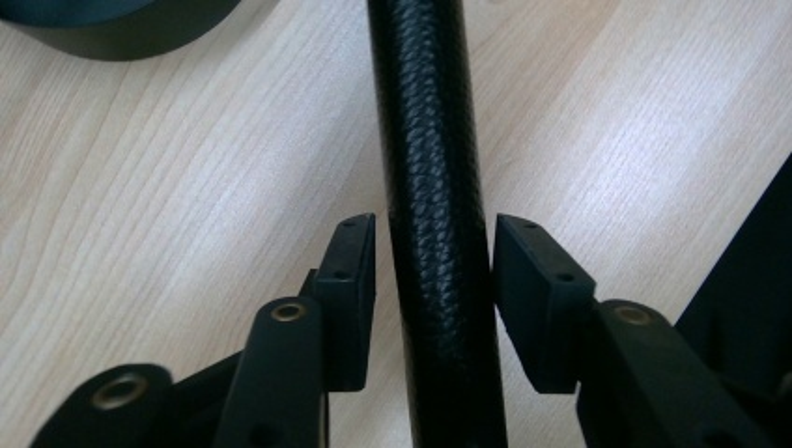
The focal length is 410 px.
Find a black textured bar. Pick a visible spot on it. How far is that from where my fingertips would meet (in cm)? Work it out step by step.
Where the fingertips would meet: pixel (433, 247), depth ≈ 11.2 cm
Black textured bar: pixel (438, 232), depth ≈ 9.0 cm
Forward = object depth - fingertip depth = 9.0 - 11.2 = -2.2 cm
Right of the fingertips ≈ -0.1 cm
Down from the fingertips ≈ -0.5 cm
Straight-line distance = √(forward² + right² + down²) = √((-2.2)² + (-0.1)² + (-0.5)²) = 2.3 cm
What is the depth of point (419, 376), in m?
0.090
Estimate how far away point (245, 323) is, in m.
0.180
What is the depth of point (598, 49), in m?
0.171
